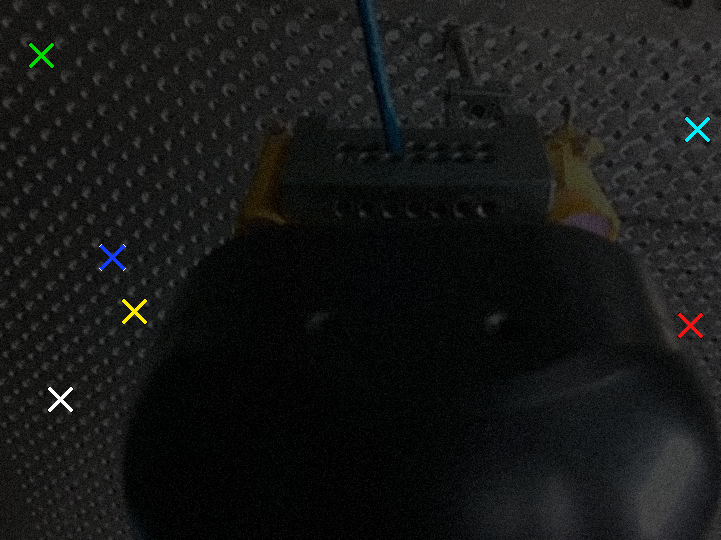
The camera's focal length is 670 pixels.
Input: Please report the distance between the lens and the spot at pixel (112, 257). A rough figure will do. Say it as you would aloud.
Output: fifty-one centimetres
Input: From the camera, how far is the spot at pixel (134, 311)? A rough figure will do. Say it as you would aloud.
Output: fifty-four centimetres
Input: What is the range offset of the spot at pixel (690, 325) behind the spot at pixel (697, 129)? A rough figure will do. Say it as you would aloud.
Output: eight centimetres
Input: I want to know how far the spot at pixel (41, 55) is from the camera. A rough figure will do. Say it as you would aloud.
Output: forty-three centimetres
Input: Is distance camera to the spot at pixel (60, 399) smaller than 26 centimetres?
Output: no
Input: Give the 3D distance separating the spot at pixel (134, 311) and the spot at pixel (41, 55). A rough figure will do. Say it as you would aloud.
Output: twenty centimetres
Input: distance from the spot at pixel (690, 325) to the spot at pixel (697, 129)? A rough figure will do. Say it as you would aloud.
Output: sixteen centimetres
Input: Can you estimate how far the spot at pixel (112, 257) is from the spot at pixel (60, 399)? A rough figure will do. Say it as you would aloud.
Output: sixteen centimetres
